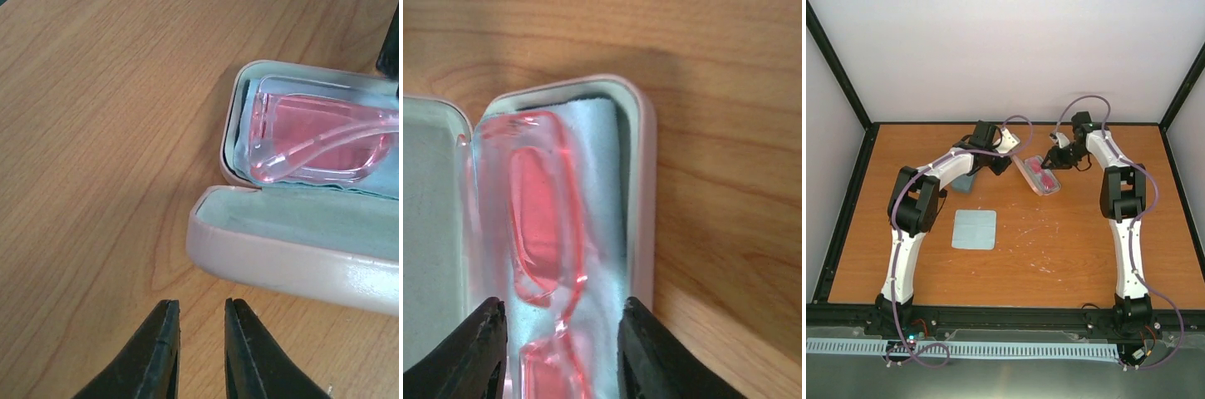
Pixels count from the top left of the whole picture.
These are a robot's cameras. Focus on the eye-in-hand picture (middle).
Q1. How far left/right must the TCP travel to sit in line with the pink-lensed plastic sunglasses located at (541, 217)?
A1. 0.8 cm left.

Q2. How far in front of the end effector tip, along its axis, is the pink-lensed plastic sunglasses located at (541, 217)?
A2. Approx. 2.9 cm.

